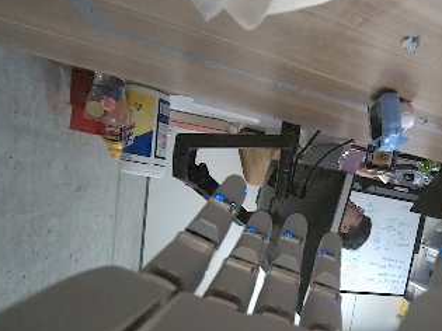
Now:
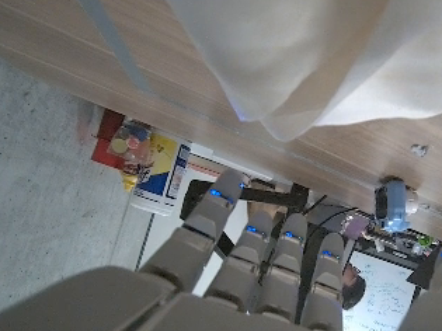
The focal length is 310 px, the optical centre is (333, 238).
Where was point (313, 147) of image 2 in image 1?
[297, 68]
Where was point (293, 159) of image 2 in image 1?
[279, 89]
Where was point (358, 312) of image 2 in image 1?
[365, 251]
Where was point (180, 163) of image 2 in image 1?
[162, 119]
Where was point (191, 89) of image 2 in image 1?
[152, 14]
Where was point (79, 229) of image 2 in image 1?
[75, 205]
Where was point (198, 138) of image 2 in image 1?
[175, 83]
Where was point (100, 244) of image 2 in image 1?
[100, 218]
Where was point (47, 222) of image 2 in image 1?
[41, 200]
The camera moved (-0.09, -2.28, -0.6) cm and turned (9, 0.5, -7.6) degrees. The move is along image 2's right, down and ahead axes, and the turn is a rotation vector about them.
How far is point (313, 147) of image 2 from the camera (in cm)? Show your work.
Match in image 1: (297, 68)
Lens distortion: small, but non-square pixels can throw off triangulation
Depth by eye ~ 38.9 cm
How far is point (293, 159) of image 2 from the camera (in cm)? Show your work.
Match in image 1: (279, 89)
Lens distortion: small, but non-square pixels can throw off triangulation
Depth by eye ~ 48.7 cm
